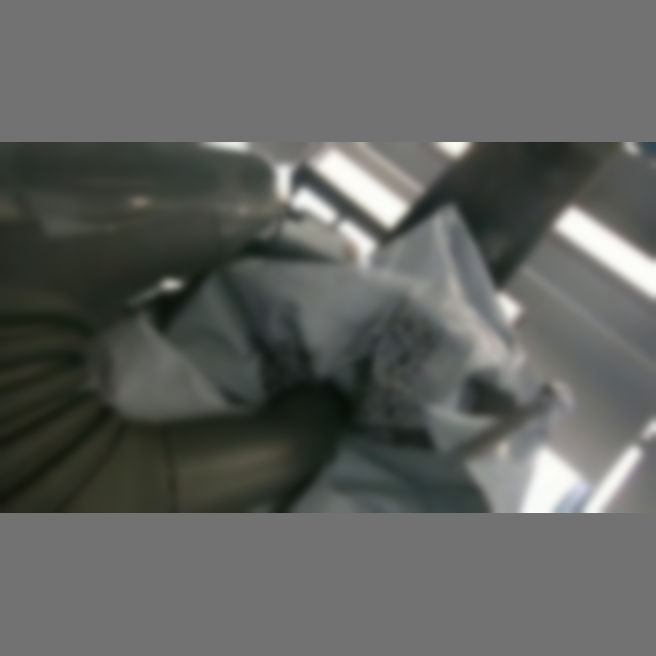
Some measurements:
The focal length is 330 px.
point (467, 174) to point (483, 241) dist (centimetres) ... 8.8
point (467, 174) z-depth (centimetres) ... 40.6
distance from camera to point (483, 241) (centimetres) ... 39.4
